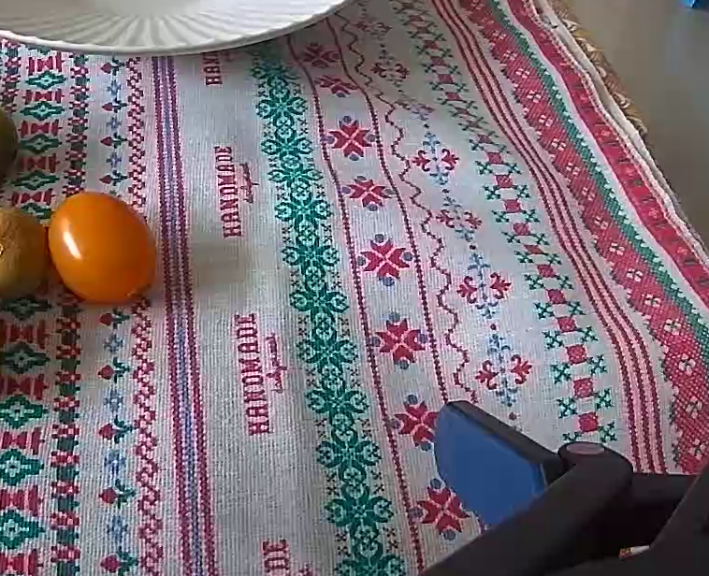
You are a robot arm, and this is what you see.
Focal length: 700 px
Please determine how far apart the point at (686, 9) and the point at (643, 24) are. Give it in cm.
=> 19.9 cm
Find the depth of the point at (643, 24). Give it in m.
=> 1.127 m
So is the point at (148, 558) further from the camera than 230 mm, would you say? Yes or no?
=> no
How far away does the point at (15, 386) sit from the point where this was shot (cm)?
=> 18.2 cm
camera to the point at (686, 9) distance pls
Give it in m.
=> 1.222 m
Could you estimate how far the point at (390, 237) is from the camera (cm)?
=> 23.7 cm
